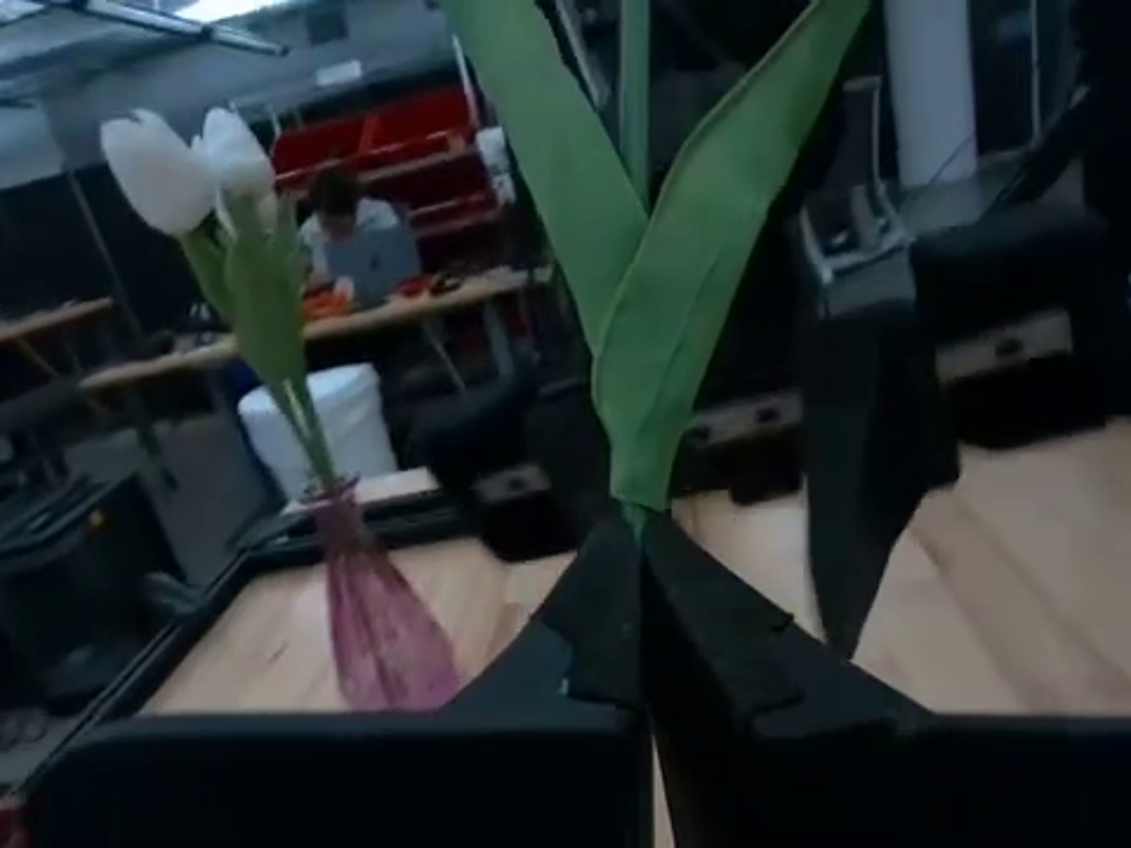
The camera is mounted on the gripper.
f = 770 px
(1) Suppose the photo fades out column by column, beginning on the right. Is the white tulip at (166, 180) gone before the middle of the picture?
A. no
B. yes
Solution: A. no
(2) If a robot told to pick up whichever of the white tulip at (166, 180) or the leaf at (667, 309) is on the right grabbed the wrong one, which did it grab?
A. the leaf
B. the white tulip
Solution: B. the white tulip
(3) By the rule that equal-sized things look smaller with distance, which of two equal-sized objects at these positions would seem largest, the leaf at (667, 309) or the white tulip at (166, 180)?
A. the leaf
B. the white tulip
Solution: A. the leaf
